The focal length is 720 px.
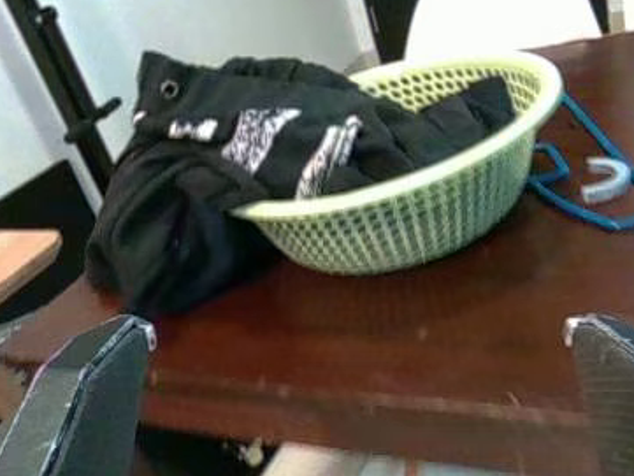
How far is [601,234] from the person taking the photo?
498 millimetres

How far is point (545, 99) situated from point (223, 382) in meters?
0.302

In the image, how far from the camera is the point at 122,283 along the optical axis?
21.79 inches

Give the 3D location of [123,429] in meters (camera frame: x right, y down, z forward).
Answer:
(-0.025, 0.025, 0.094)

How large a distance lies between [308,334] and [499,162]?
175mm

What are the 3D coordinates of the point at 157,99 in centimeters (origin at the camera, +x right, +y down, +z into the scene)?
(-12.9, -11.2, 57.7)

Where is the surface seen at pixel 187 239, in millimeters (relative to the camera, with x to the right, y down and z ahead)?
(-99, 1, 544)

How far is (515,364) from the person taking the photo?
1.345 feet

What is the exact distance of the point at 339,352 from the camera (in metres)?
0.473

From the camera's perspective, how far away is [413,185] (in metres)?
0.455

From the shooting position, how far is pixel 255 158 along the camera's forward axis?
0.520 m

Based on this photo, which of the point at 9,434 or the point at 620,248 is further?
the point at 620,248

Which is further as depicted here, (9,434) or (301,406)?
(301,406)

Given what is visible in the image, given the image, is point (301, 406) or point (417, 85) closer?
point (301, 406)

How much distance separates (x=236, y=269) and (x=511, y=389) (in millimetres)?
257

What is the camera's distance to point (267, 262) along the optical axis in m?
0.601

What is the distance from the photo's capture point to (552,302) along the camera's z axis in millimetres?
449

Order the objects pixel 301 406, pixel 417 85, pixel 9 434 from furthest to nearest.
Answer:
1. pixel 417 85
2. pixel 301 406
3. pixel 9 434

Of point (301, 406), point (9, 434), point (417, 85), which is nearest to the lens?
point (9, 434)

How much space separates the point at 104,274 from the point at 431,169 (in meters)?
0.311

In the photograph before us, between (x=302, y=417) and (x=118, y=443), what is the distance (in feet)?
1.265

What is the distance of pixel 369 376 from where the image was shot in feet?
1.450

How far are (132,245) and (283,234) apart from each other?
11.9 centimetres
